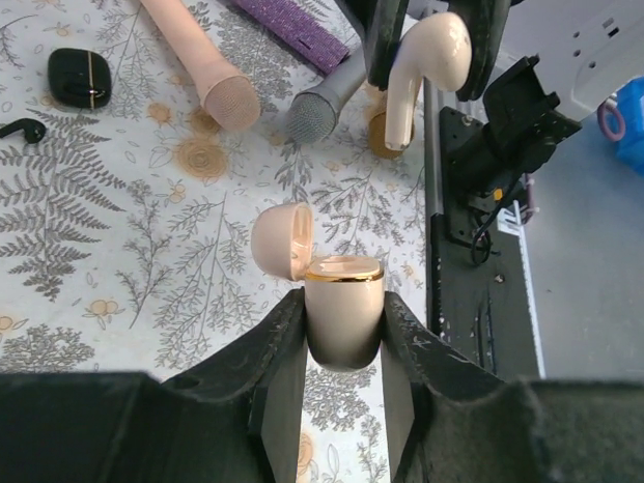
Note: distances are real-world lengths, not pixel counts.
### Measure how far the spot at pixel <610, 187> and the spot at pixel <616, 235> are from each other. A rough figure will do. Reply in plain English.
Looks like 4 in.

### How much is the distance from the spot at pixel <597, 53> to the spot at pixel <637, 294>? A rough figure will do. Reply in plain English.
Approximately 14 in.

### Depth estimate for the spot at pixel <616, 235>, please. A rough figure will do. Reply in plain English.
24 in, roughly.

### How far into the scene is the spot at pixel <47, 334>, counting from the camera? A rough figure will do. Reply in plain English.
Maybe 12 in.

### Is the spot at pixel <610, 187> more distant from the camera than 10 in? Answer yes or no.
Yes

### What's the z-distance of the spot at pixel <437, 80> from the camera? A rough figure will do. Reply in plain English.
Maybe 4 in.

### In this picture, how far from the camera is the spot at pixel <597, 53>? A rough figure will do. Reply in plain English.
I'd estimate 14 in.

